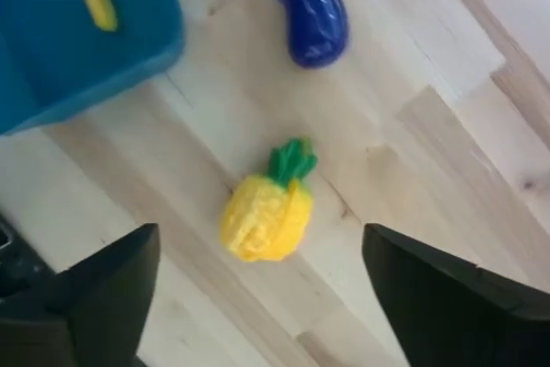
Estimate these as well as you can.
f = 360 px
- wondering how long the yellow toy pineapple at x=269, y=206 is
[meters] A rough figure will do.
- Looks like 0.08 meters.
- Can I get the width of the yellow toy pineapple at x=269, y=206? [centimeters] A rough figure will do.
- My estimate is 4 centimeters.
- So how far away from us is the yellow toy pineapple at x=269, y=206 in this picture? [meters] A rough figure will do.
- Estimated at 0.20 meters.
